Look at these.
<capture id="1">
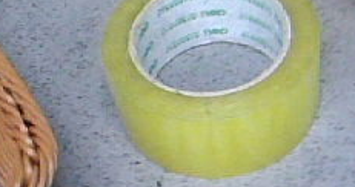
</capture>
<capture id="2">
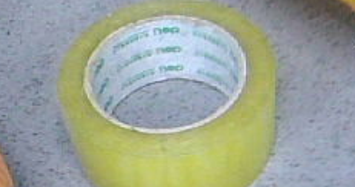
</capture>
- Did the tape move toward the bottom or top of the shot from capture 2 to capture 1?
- top
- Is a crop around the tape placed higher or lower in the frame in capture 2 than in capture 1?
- lower
